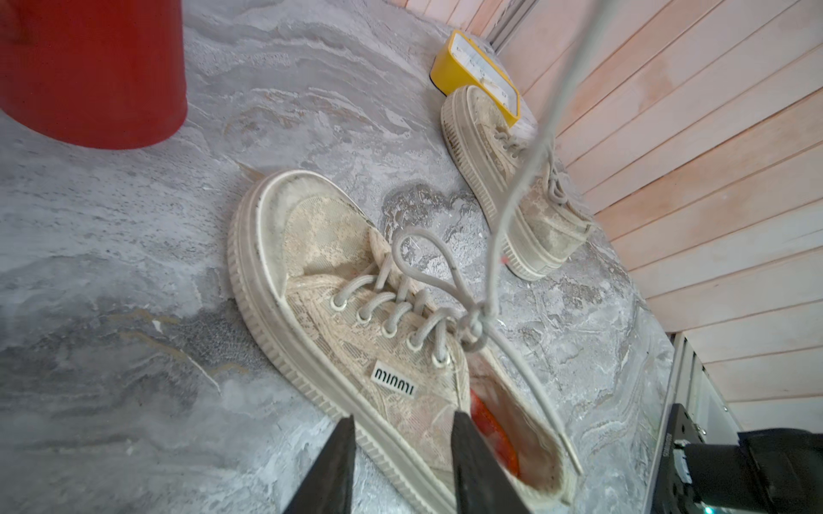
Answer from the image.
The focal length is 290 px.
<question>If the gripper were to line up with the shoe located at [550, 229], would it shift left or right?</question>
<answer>right</answer>
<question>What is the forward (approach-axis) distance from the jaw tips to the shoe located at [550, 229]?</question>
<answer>22.3cm</answer>
